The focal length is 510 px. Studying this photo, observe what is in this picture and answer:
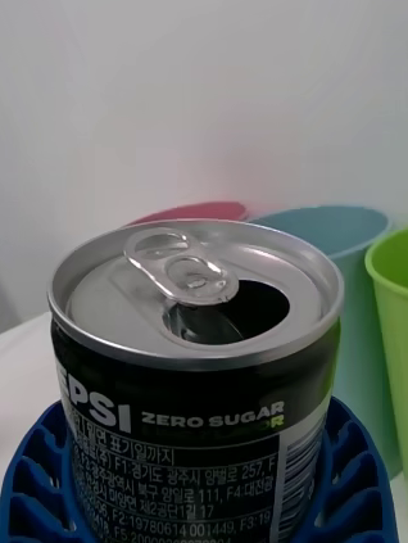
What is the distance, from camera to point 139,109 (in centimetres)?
70.1

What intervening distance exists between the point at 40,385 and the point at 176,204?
0.345 meters

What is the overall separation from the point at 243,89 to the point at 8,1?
1.773 ft

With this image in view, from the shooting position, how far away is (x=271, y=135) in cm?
55.3

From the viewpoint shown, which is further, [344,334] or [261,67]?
[261,67]

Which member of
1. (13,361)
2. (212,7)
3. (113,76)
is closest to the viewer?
(212,7)

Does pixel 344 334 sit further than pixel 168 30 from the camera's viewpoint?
No

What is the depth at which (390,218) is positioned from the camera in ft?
1.454

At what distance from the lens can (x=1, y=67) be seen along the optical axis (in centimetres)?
94.1

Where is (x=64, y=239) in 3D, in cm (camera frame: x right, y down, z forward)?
(-28.8, -6.7, 103.8)

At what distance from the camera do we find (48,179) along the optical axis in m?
0.992

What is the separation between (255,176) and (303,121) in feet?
0.323

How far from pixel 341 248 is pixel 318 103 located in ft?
0.480

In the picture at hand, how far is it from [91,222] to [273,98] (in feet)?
1.638

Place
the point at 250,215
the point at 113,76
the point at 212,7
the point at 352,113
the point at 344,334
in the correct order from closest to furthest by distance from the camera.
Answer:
the point at 344,334, the point at 352,113, the point at 212,7, the point at 250,215, the point at 113,76

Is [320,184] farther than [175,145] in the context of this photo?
No

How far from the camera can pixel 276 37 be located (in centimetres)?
49.7

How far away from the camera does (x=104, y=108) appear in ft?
2.492

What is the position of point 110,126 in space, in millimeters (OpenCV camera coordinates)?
(-144, -226, 767)

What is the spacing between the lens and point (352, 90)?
0.465 m

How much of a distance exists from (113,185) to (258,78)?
0.368 m

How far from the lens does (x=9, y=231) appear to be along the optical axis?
1240mm

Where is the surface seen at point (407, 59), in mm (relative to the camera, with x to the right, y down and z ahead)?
(173, -180, 418)
